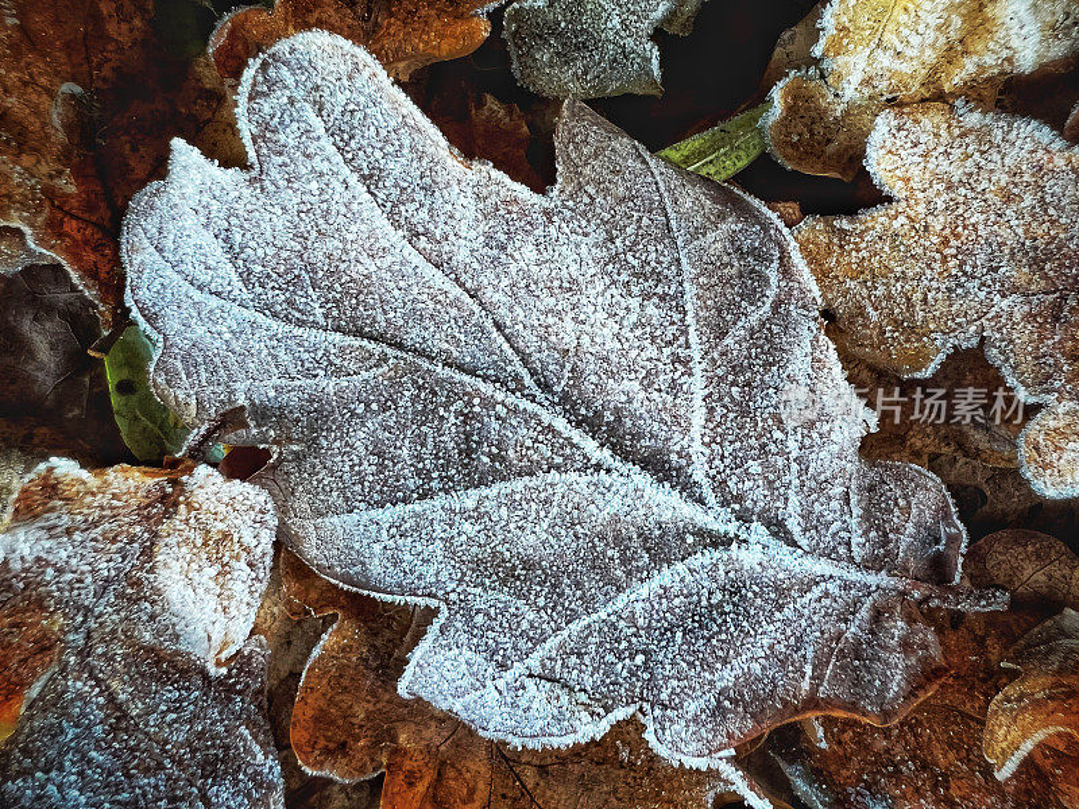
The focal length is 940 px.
(1) What's the depth to the green leaf fragment at (x=140, y=401) in cm? Reply in plain English.
Solution: The camera depth at the green leaf fragment at (x=140, y=401) is 10.9 cm.
